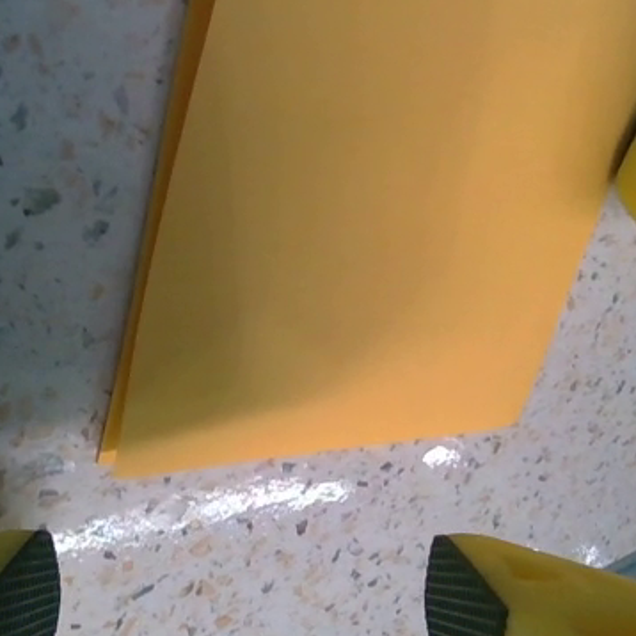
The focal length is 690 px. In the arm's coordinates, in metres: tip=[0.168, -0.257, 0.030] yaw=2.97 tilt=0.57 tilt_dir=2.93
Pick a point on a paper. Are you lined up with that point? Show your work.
Paper: pixel (430, 59)
Going straight down, the gripper lands at: (167, 474)
Gap right in the image ≈ 0.047 m
Gap up in the image ≈ 0.059 m
Image right, in the arm's axes = (cos(yaw), sin(yaw)) = (cos(2.97), sin(2.97)) = (-0.985, 0.171)
Image up, in the arm's axes = (-sin(yaw), cos(yaw)) = (-0.171, -0.985)
Move = gap right × image right + gap up × image up = 0.047 × (-0.985, 0.171) + 0.059 × (-0.171, -0.985) = (-0.056, -0.050) m
Goal = tip + move = (0.168, -0.257) + (-0.056, -0.050) = (0.112, -0.307) m
Length of the move = √((-0.056)² + (-0.050)²) = 0.075 m
Lined up (within 0.02 m)? 0.075 ≥ 0.02, so no
